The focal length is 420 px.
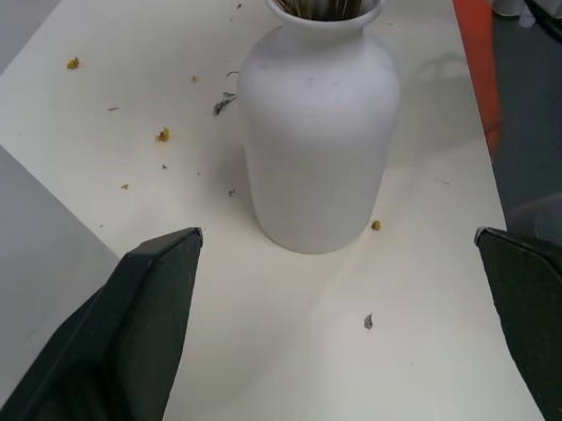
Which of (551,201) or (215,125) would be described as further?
(551,201)

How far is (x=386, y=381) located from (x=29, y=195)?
16.9 cm

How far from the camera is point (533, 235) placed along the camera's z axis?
0.399 m

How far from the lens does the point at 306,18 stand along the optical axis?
0.553 feet

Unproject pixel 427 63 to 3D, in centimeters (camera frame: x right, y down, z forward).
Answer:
(12.2, -12.2, 34.2)

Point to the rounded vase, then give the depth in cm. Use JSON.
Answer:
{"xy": [319, 115], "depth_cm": 16.4}

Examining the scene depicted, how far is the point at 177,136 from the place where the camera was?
29.7 cm

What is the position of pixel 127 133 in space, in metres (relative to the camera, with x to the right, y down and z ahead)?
(-0.109, -0.055, 0.300)

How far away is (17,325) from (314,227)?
0.445 feet

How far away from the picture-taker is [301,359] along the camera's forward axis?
205 mm

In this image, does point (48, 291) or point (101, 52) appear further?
point (101, 52)

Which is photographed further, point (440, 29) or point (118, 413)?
point (440, 29)

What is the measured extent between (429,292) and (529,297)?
0.502ft

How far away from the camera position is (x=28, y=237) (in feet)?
0.392

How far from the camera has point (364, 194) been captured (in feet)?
0.683

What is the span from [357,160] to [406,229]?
0.277 feet

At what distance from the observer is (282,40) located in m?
0.163

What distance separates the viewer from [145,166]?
11.08 inches
